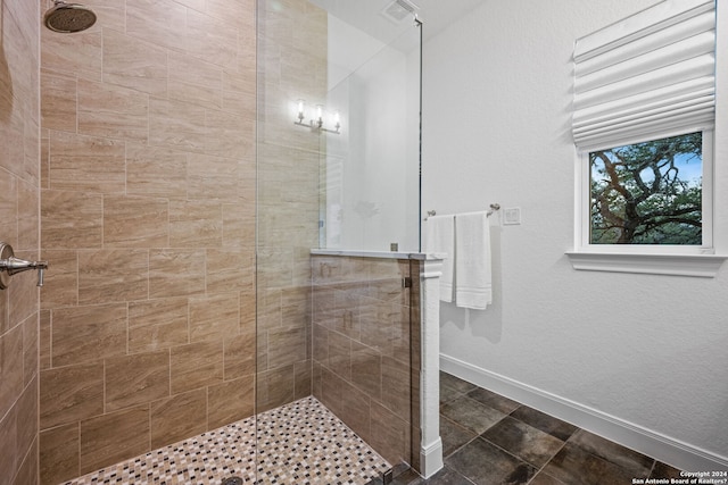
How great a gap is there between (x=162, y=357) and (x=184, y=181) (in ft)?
2.94

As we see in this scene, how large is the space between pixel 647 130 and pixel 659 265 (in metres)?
0.67

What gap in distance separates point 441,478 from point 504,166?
1.81 meters

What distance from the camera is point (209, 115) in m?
1.62

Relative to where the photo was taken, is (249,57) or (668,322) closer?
(668,322)

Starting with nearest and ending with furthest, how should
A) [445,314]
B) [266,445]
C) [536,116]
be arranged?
[266,445], [536,116], [445,314]

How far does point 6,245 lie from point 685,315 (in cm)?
252

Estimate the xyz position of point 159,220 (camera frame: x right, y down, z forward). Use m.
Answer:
(-1.01, -0.11, 1.49)

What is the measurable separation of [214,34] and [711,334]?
9.14 feet

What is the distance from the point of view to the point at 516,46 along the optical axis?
197 cm

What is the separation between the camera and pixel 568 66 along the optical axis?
5.72 ft

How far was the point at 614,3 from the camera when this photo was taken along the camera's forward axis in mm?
1566

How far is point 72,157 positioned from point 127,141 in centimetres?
22

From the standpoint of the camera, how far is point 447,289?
2.25 metres

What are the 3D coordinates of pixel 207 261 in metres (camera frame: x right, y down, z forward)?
(-0.84, 0.10, 1.62)

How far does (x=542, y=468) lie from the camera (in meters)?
1.35

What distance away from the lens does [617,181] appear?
168cm

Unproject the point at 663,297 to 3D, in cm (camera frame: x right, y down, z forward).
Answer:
(141, 26, 142)

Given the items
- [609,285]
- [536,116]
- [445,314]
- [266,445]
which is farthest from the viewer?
[445,314]

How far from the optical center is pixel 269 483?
123cm

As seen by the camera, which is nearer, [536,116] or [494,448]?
[494,448]

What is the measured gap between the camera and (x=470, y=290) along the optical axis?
2.11 meters

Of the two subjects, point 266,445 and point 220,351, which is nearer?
point 266,445
